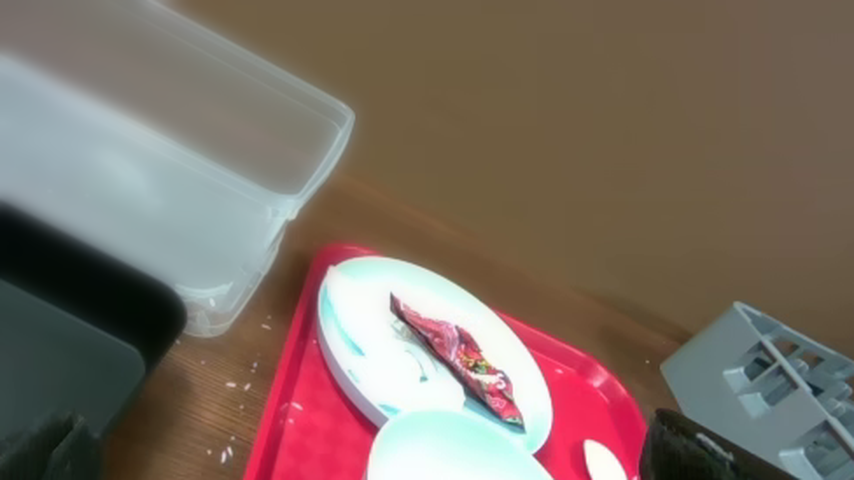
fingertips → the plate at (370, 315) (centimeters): 32.0
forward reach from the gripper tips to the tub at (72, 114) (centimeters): 20.8
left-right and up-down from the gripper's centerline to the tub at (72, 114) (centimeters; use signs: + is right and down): [-14.8, -0.4]
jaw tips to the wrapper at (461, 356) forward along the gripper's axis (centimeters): 25.2
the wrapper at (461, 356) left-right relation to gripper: right
